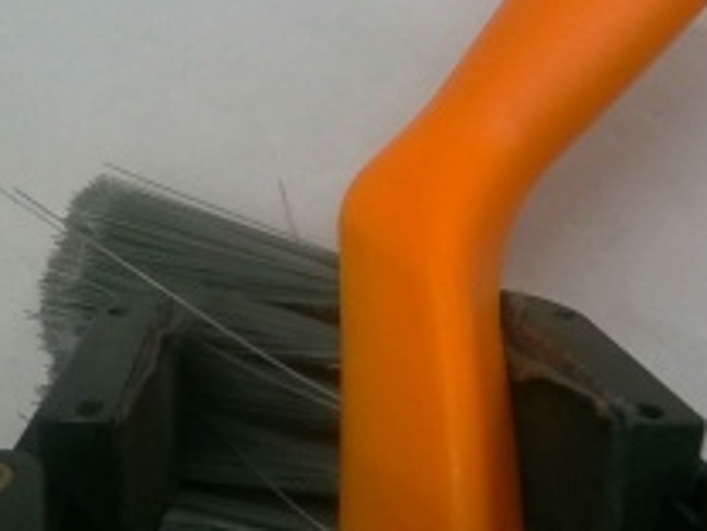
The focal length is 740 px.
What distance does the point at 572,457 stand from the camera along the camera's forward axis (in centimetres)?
7.7

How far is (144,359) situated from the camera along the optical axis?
3.22 inches

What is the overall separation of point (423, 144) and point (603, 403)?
1.54 inches

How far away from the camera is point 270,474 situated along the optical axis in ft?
0.317

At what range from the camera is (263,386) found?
0.101 meters

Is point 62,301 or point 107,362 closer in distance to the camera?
point 107,362

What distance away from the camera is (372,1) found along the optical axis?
0.489 ft

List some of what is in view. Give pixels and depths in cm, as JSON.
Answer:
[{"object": "orange-handled brush", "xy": [433, 413], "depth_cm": 8.1}]

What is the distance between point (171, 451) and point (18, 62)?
10.8cm

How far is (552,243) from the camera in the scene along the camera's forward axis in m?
0.123

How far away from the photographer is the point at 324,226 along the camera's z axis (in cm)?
13.0

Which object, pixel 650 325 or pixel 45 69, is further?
pixel 45 69

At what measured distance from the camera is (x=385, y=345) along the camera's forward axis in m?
0.086

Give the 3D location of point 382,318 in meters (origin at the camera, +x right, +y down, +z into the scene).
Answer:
(0.003, 0.006, 0.087)

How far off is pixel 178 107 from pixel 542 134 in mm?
79

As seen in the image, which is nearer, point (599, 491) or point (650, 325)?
point (599, 491)

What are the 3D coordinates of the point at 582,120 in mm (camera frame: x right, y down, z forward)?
(28, -18, 98)
